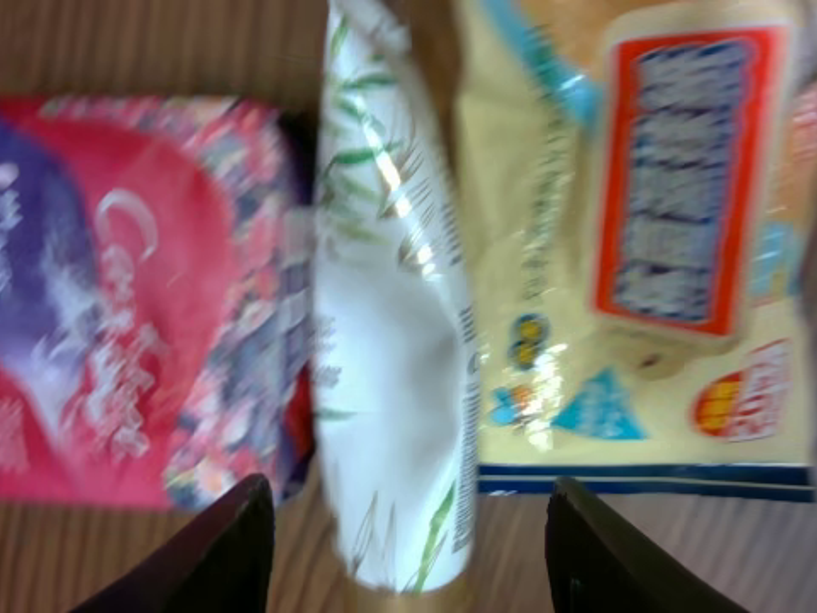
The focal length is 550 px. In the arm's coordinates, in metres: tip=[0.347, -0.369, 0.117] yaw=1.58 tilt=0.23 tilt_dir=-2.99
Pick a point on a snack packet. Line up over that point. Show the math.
Snack packet: pixel (395, 358)
Spot straight below the gripper: (415, 381)
Gap right in the image: about -0.006 m
Gap up in the image: about 0.006 m
Image right, in the arm's axes = (cos(yaw), sin(yaw)) = (cos(1.58), sin(1.58)) = (-0.009, 1.000)
Image up, in the arm's axes = (-sin(yaw), cos(yaw)) = (-1.000, -0.009)
Move = gap right * image right + gap up * image up = -0.006 * (-0.009, 1.000) + 0.006 * (-1.000, -0.009) = (-0.006, -0.006) m
New position = tip + move = (0.347, -0.369) + (-0.006, -0.006) = (0.341, -0.375) m
Distance to move = sqrt((-0.006)^2 + (-0.006)^2) = 0.008 m
Lined up before the move (within 0.02 m)? 0.008 < 0.02, so yes
